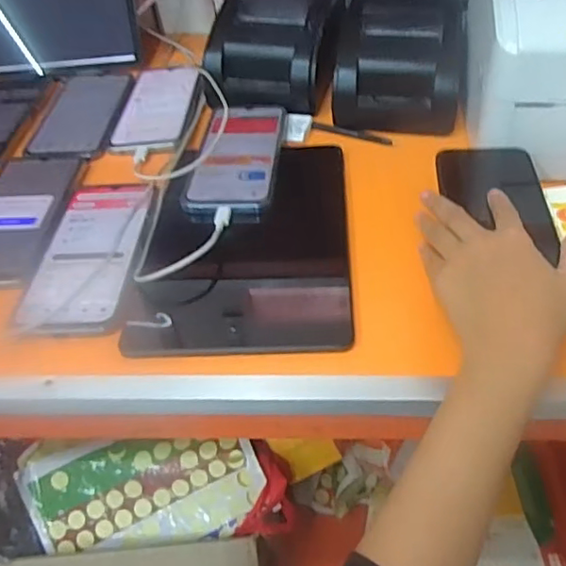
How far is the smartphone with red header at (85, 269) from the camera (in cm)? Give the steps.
Opposite edges: (122, 185), (57, 335)
Actual span parallel to the image plane ~ 13.5 cm
Span in pixels = sqrt((122 - 57)**2 + (335 - 185)**2) = 163 px
Focal length ~ 580 px
Distance from the camera = focal length * actual span / span in pixels = 580 * 13.5 / 163 = 48.0 cm
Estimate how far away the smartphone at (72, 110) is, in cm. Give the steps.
Opposite edges: (25, 153), (133, 78)
Actual span parallel to the image plane ~ 14.5 cm
Span in pixels = sqrt((133 - 25)**2 + (153 - 78)**2) = 131 px
Distance from the camera = focal length * actual span / span in pixels = 580 * 14.5 / 131 = 64.2 cm
